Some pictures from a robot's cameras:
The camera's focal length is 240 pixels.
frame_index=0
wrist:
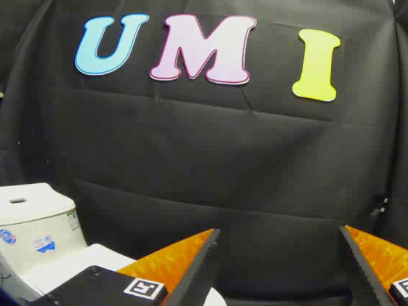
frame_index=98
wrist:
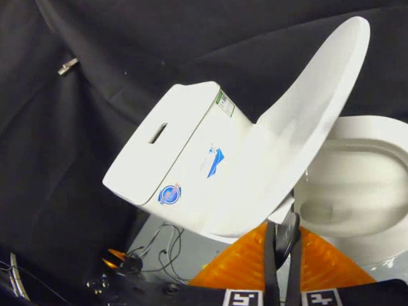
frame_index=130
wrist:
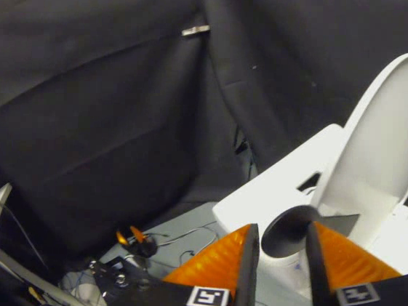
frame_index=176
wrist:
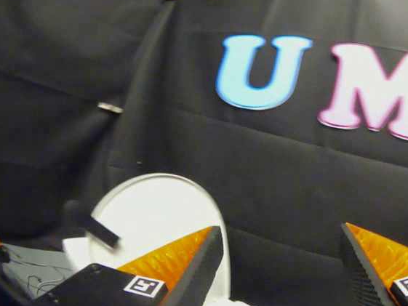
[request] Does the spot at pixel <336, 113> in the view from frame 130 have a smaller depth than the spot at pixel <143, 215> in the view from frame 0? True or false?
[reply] True
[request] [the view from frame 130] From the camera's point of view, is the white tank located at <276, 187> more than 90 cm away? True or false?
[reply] False
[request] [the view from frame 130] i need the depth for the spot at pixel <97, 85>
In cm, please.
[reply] 79.9
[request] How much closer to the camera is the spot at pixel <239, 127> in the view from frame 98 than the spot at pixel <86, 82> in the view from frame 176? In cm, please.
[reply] 37.0
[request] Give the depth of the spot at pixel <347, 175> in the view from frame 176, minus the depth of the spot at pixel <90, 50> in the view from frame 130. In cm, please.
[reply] -14.1
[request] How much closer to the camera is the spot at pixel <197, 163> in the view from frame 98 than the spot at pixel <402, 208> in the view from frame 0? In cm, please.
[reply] 27.1
